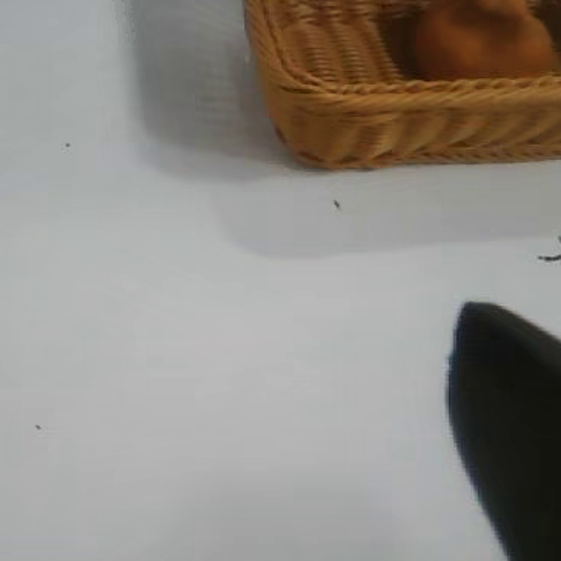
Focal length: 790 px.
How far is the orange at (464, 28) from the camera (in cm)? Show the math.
Physical size ≈ 8.2 cm
Opposite edges: (409, 30), (544, 26)
Size in the image = √((544 − 409)² + (30 − 26)²) = 135 px
Depth = focal length × physical size ÷ size in the image = 790 × 8.2 ÷ 135 = 48.0 cm
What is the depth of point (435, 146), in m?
0.465
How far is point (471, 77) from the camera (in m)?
0.466
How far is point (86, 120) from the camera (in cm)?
49.8
